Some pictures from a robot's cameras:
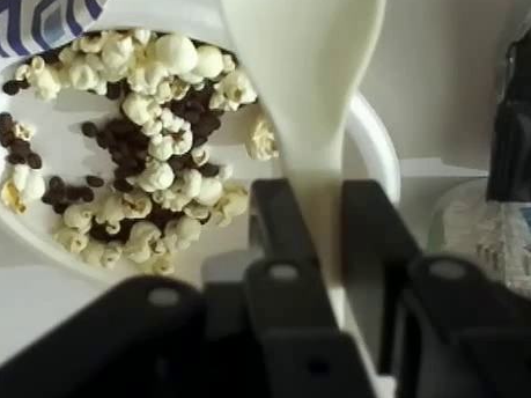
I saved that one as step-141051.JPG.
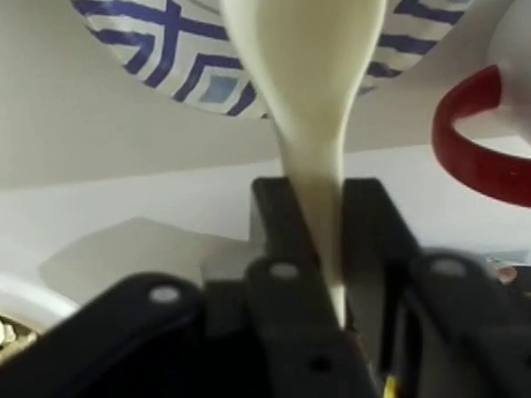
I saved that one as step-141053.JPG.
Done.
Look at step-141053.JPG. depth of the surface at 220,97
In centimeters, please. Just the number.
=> 28.9
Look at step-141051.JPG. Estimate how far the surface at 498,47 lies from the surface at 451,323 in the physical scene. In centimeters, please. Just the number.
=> 25.2
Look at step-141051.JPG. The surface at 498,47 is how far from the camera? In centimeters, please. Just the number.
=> 34.7
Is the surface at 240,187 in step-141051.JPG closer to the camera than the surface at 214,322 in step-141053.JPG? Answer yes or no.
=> no
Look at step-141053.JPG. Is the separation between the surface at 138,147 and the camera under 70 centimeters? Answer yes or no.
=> yes
